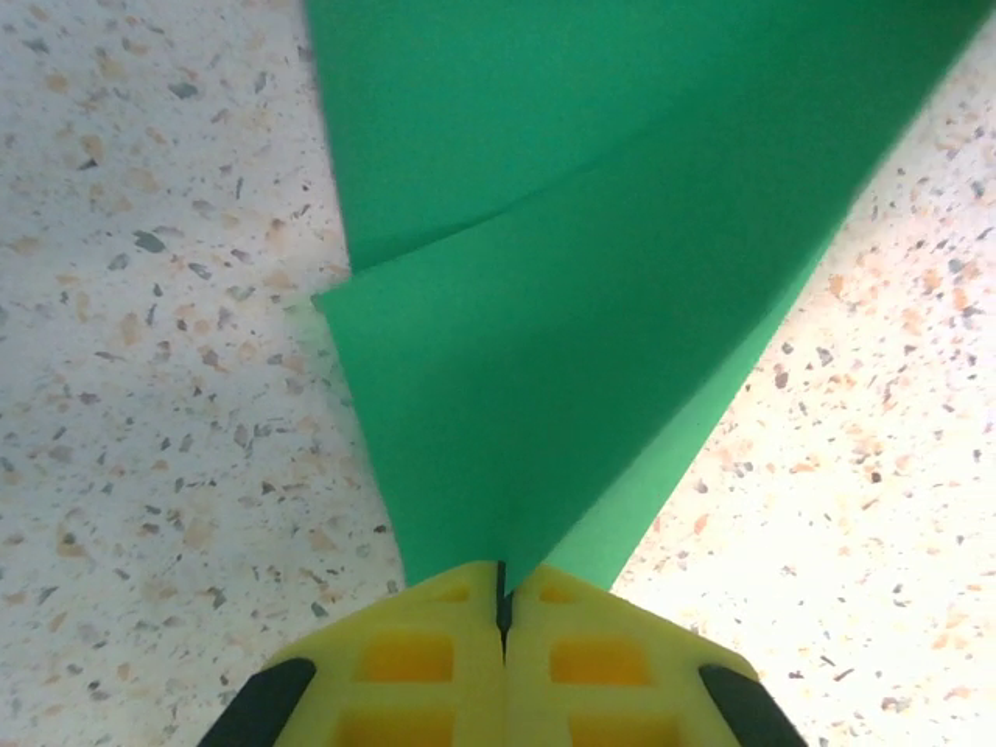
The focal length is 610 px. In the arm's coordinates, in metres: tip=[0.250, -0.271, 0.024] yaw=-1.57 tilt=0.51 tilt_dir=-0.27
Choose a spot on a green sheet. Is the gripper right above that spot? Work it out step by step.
Green sheet: pixel (596, 193)
Going straight down, the gripper lands at: (494, 566)
Offset right in the image ≈ 0.020 m
Offset up in the image ≈ 0.068 m
Image right, in the arm's axes = (cos(yaw), sin(yaw)) = (cos(-1.57), sin(-1.57)) = (0.001, -1.000)
Image up, in the arm's axes = (-sin(yaw), cos(yaw)) = (1.000, 0.001)
Move = offset right · image right + offset up · image up = 0.020 · (0.001, -1.000) + 0.068 · (1.000, 0.001) = (0.068, -0.020) m
Target = tip + move = (0.250, -0.271) + (0.068, -0.020) = (0.318, -0.291) m
Distance to move = √(0.068² + (-0.020)²) = 0.071 m
Lined up (within 0.02 m)? 0.071 ≥ 0.02, so no
